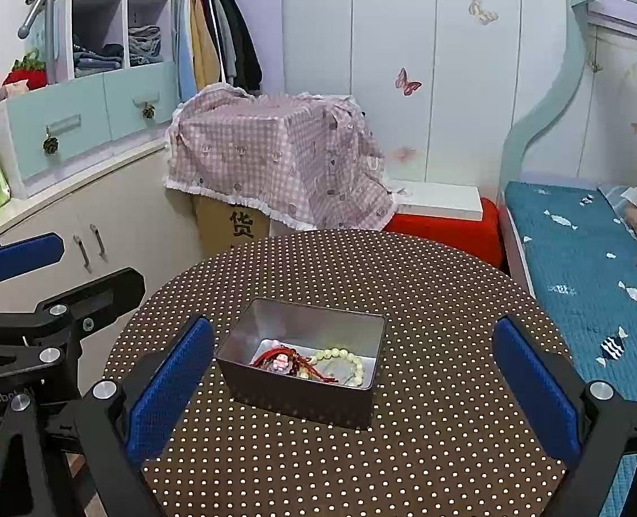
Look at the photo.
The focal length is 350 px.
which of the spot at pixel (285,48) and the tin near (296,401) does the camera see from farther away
The spot at pixel (285,48).
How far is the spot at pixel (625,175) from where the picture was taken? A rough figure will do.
122 cm.
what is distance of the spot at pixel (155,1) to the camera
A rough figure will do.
100 cm.
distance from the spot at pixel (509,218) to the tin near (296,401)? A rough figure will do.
131 cm.
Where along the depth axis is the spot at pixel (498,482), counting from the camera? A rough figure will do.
23 cm.
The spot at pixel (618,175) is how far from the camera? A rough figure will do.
125 cm.
